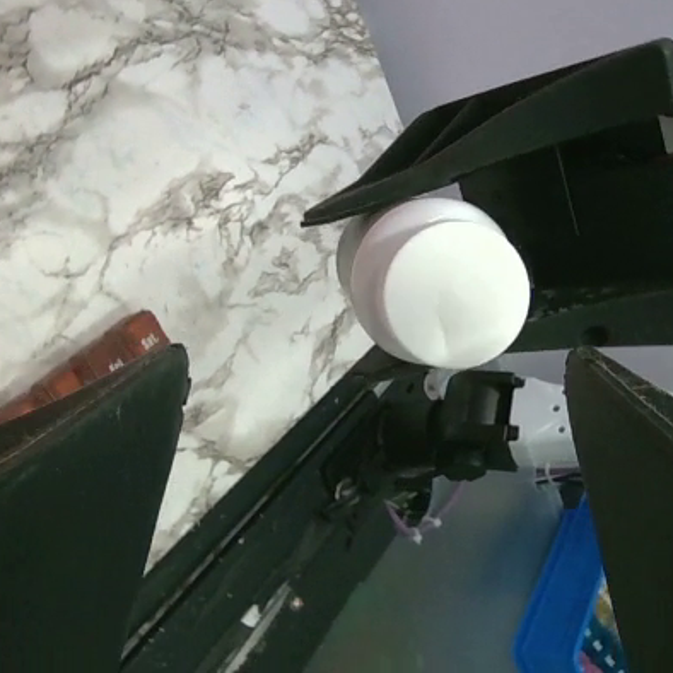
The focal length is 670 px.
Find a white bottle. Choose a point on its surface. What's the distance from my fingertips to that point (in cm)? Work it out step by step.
Where the fingertips would meet: at (373, 355), depth ≈ 14.9 cm
White bottle: at (429, 272), depth ≈ 17.3 cm
Ahead = object depth − fingertip depth = 17.3 − 14.9 = 2.4 cm
Right of the fingertips ≈ 1.3 cm
Down from the fingertips ≈ -1.8 cm
Straight-line distance = √(ahead² + right² + down²) = √(2.4² + 1.3² + (-1.8)²) = 3.3 cm
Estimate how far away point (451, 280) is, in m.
0.174
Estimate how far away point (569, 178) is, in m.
0.240
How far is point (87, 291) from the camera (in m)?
0.428
